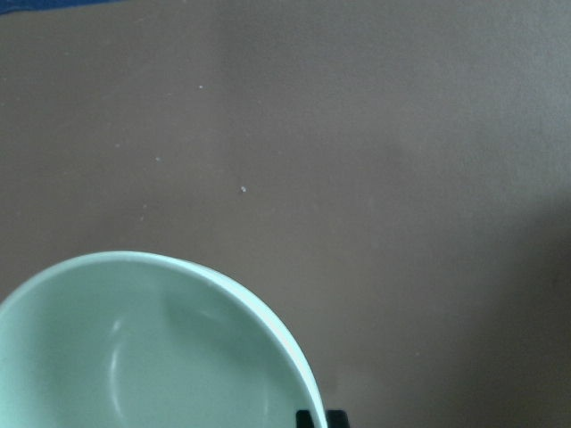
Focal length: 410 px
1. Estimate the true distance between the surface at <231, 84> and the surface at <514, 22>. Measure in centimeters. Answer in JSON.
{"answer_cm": 13.2}
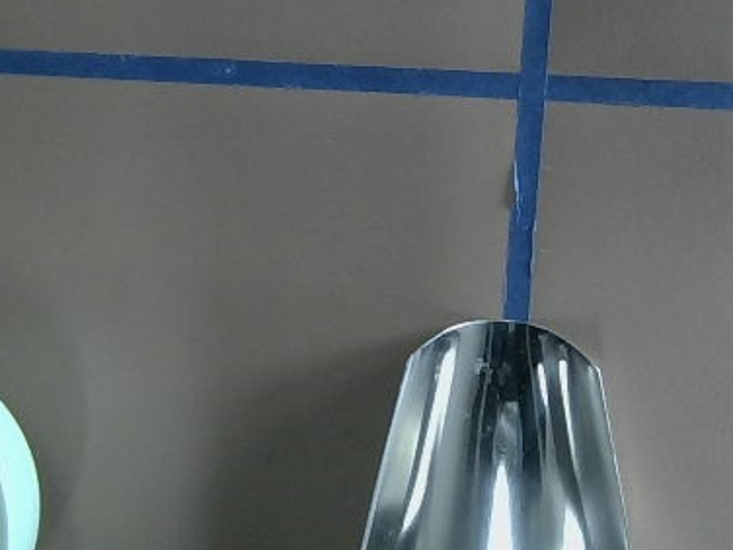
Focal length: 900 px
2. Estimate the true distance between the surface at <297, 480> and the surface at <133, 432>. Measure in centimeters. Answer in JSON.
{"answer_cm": 7.0}
